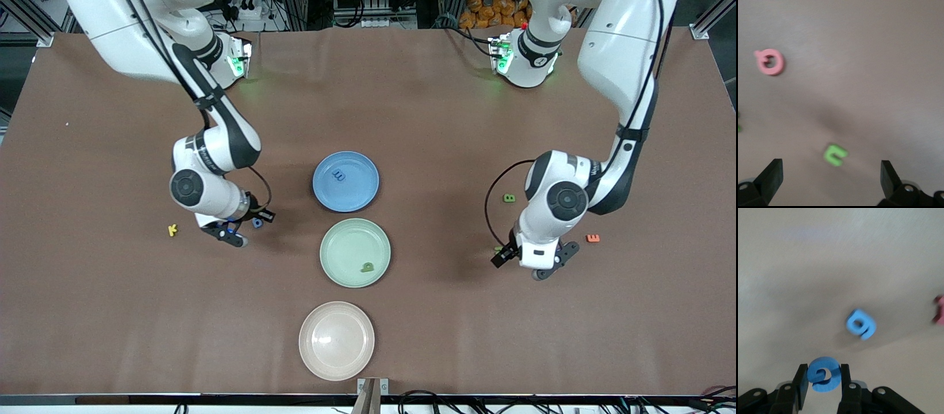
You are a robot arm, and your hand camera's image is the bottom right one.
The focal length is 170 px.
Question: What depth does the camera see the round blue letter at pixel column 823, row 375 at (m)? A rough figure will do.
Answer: The depth is 0.14 meters.

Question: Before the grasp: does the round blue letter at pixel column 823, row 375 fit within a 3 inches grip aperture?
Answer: Yes.

